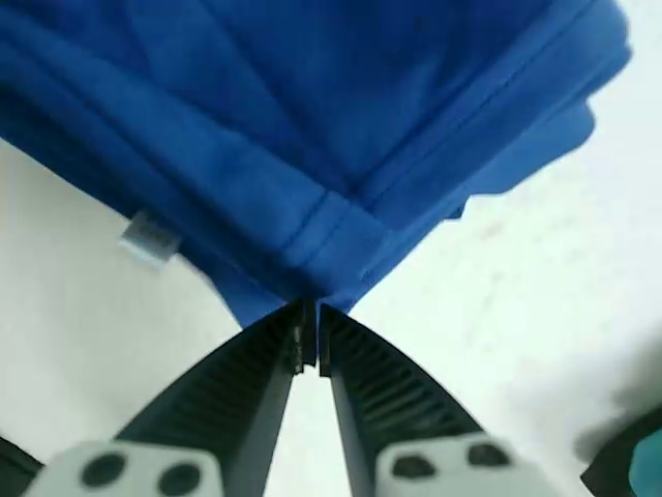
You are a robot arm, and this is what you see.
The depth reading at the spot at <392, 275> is 18.9 cm.
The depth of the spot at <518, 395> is 21.5 cm.
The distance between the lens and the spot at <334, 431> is 23.1 cm.
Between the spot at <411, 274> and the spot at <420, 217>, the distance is 4.8 cm.
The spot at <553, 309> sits 19.3 cm from the camera.
